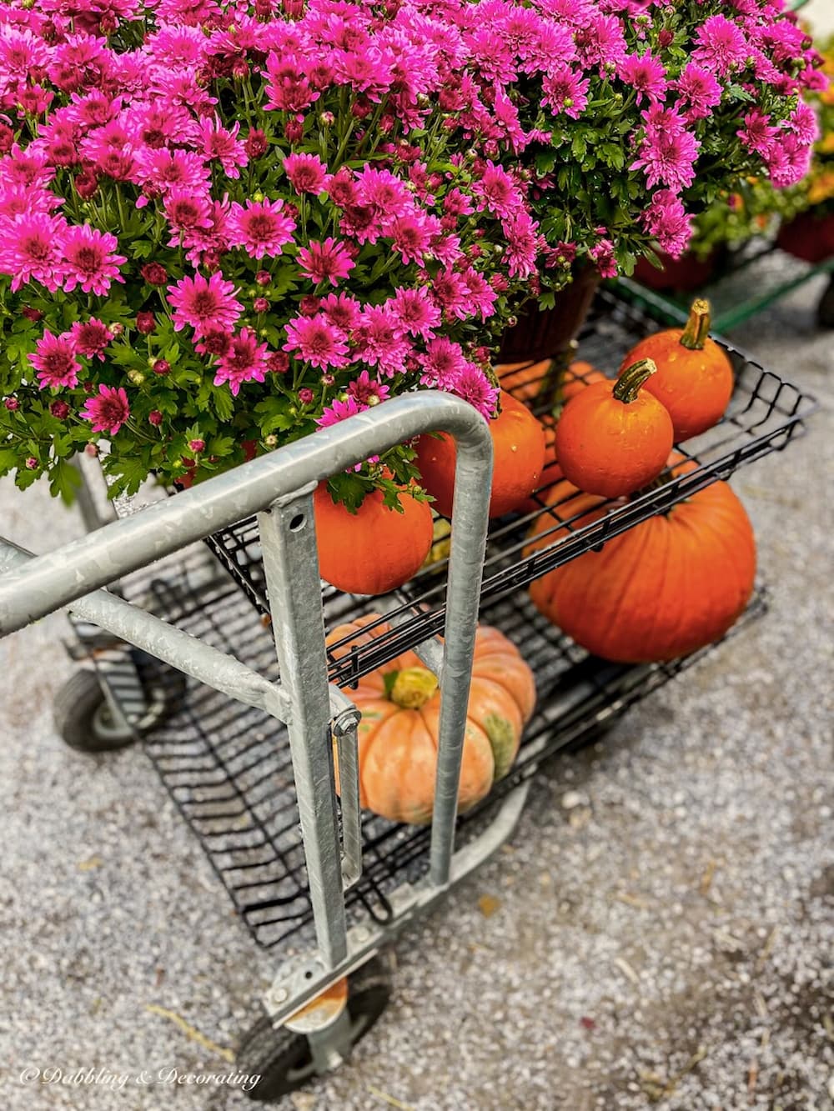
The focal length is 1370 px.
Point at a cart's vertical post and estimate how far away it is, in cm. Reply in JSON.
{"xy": [308, 704], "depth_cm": 130.9}
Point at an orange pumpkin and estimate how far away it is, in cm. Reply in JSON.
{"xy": [650, 576], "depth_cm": 184.5}
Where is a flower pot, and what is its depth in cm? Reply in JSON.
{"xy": [550, 322], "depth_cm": 163.7}
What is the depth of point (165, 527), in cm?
113.7
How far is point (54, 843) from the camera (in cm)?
210.9
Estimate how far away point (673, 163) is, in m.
1.447
